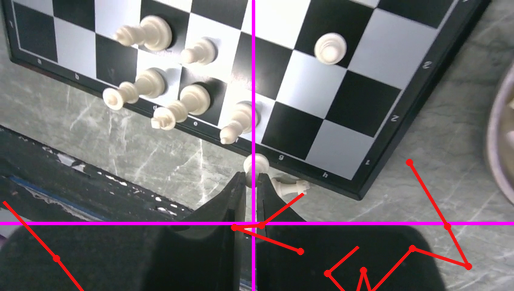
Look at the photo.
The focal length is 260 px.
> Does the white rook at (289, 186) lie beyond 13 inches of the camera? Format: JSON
{"value": false}
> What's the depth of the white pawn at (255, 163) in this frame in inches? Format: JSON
{"value_in": 6.0}
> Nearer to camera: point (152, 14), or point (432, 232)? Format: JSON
{"value": "point (152, 14)"}
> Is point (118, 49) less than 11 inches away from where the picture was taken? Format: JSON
{"value": true}
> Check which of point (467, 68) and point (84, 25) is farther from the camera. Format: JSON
{"value": "point (84, 25)"}
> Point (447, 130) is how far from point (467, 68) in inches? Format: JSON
{"value_in": 1.5}
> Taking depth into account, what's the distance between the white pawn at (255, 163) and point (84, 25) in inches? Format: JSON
{"value_in": 5.7}
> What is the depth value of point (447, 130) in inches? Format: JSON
{"value_in": 6.4}
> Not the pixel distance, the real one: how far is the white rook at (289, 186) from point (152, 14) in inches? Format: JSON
{"value_in": 5.8}
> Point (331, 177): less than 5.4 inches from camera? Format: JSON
{"value": false}
